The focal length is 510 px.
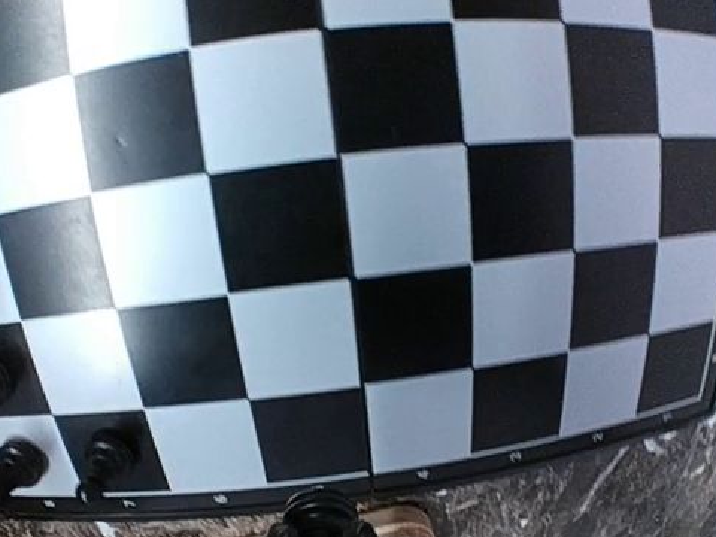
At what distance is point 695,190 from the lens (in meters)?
0.138

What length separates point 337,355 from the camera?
5.41 inches

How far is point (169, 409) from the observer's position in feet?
0.446

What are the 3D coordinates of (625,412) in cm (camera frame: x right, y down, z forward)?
(9.4, 4.9, 15.7)

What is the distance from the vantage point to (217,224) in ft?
0.405

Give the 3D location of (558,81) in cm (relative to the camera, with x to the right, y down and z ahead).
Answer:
(5.4, -5.0, 12.4)

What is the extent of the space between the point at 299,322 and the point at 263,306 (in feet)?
0.034

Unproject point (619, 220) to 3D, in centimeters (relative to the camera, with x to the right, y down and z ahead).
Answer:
(7.7, -1.4, 13.7)

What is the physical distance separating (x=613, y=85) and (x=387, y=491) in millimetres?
140

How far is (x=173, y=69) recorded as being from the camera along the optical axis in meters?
0.112

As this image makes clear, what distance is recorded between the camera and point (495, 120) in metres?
0.125

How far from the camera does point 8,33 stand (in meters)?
0.102

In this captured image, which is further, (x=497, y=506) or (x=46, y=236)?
(x=497, y=506)

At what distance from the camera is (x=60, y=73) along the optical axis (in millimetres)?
107

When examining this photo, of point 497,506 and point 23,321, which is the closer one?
point 23,321

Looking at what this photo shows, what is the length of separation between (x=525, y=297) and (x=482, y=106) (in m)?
0.054

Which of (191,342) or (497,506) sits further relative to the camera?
(497,506)

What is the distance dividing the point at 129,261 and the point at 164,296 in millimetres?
13

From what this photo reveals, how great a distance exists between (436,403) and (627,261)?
0.236ft

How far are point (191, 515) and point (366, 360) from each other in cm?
7.9

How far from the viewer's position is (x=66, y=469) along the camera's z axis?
5.43 inches
